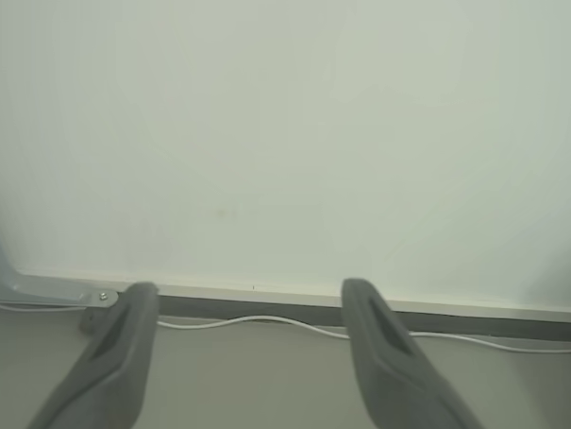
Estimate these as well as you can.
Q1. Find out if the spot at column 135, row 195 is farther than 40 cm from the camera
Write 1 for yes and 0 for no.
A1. 1

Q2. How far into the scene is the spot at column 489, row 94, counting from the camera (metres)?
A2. 0.656

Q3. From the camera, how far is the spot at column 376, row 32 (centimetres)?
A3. 61.3

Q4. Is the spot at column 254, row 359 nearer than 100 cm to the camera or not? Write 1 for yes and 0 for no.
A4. 1

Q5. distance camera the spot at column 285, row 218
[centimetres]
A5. 74.7

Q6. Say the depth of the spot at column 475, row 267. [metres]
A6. 0.805

